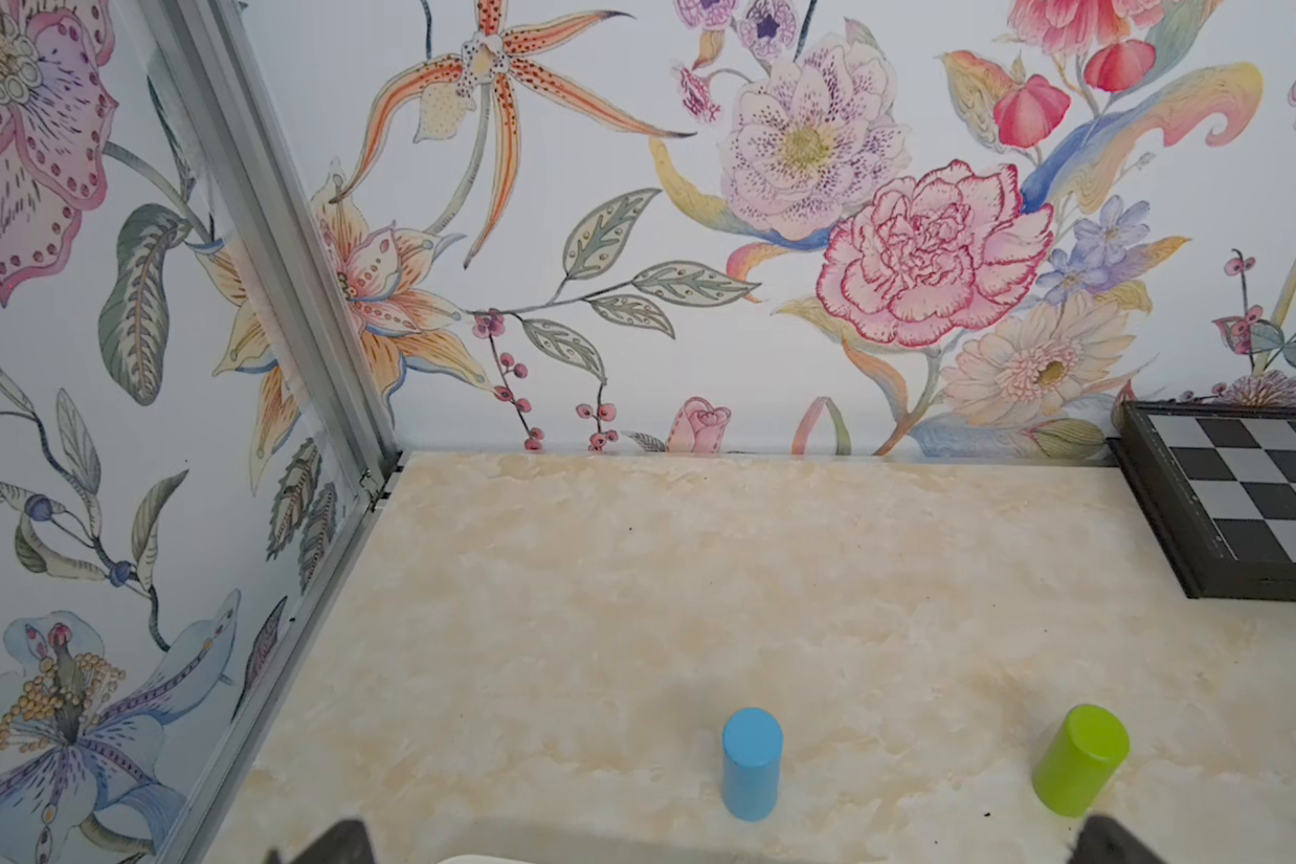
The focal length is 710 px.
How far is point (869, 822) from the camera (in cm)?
37.3
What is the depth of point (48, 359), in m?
0.336
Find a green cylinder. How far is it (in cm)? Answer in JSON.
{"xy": [1090, 745], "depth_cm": 34.3}
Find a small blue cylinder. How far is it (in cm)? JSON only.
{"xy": [749, 731], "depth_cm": 34.7}
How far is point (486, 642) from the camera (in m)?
0.452
